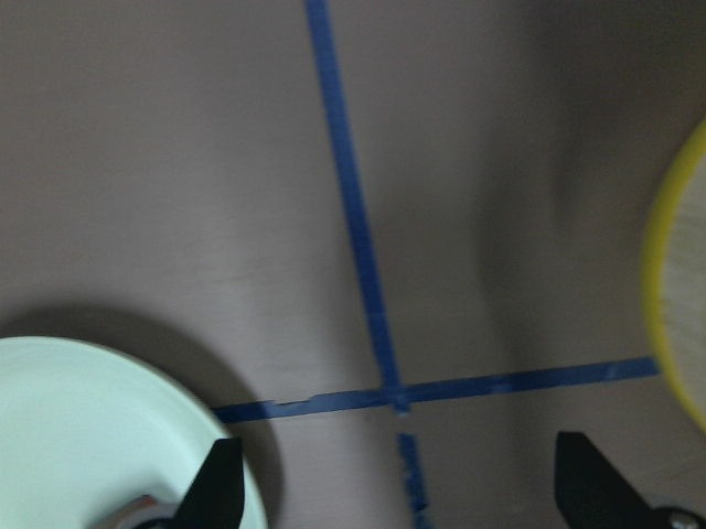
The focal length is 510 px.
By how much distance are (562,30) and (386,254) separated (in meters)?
0.119

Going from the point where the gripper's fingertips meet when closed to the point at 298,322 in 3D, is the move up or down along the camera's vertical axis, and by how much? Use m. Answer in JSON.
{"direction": "up", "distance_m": 0.030}

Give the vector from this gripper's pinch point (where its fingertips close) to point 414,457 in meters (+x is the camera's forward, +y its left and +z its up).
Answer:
(0.100, -0.017, -0.040)

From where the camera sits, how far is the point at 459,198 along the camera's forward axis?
0.229 m

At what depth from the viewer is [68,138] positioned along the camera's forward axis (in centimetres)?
24.0

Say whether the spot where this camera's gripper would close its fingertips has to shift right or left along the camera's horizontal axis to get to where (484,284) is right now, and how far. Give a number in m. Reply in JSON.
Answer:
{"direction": "right", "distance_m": 0.047}

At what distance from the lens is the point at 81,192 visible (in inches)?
9.67

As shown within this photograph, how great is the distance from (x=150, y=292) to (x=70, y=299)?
4.3cm

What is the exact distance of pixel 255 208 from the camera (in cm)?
23.9

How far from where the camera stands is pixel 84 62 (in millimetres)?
231

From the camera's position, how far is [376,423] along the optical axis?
258mm

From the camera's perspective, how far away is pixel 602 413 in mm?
246

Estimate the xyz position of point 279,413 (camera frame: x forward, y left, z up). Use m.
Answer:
(0.261, 0.039, -0.075)

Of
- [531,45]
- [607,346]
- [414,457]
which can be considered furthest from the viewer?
[414,457]

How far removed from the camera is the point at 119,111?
23.5cm

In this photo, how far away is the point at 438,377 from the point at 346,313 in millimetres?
55

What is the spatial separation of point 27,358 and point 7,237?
0.061m

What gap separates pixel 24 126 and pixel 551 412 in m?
0.286

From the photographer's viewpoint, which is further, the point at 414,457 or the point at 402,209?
the point at 414,457

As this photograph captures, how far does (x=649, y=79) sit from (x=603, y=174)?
0.041 m

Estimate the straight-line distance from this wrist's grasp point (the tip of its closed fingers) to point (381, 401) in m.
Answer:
0.095

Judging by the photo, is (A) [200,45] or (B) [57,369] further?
(B) [57,369]

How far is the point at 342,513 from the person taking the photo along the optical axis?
0.890 feet

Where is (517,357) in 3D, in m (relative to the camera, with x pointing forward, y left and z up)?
(0.244, -0.077, -0.043)

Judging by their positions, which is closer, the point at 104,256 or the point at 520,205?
the point at 520,205

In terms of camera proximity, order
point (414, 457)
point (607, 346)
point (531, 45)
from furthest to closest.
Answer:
point (414, 457)
point (607, 346)
point (531, 45)

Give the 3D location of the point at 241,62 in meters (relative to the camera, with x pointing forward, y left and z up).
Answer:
(0.225, 0.051, 0.090)
